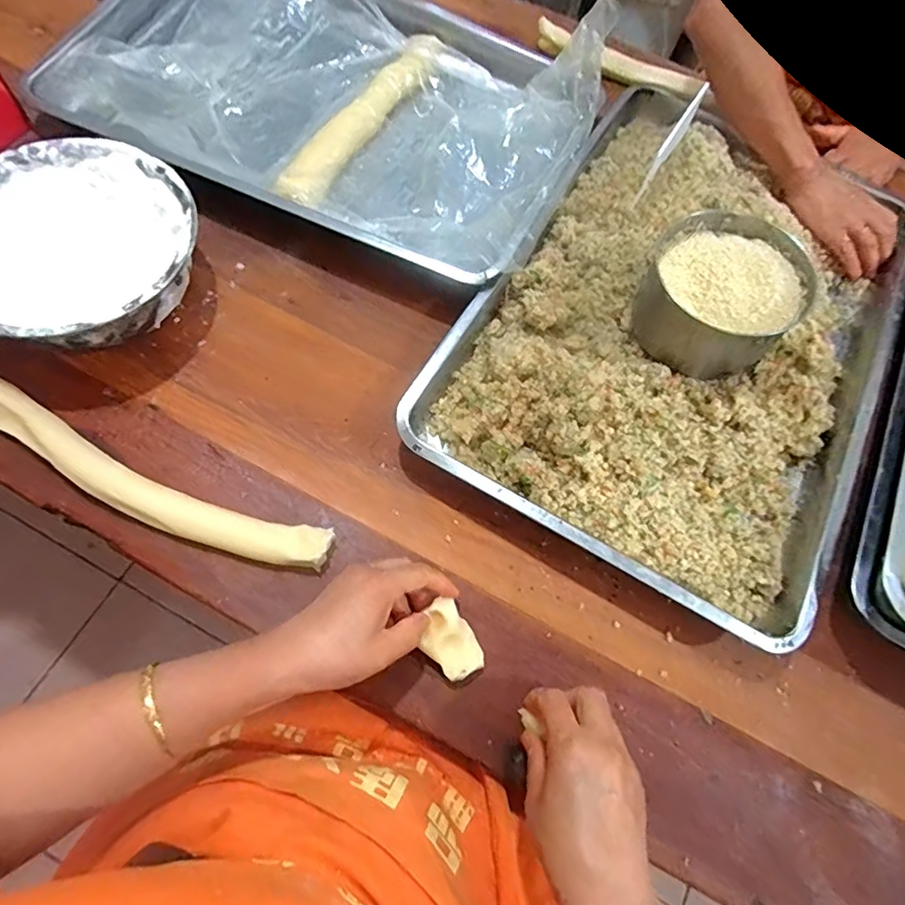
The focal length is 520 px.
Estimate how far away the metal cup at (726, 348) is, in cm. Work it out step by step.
Edges: (633, 298), (816, 297)
Physical size ≈ 17.6 cm
Apparent size = √((816 - 633)² + (298 - 297)²) = 183 px
Distance from the camera = focal length · physical size / apparent size = 520 · 17.6 / 183 = 50.0 cm
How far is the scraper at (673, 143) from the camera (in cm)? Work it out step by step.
Edges: (709, 86), (630, 206)
Physical size ≈ 14.6 cm
Apparent size = √((709 - 630)² + (206 - 86)²) = 144 px
Distance from the camera = focal length · physical size / apparent size = 520 · 14.6 / 144 = 52.7 cm
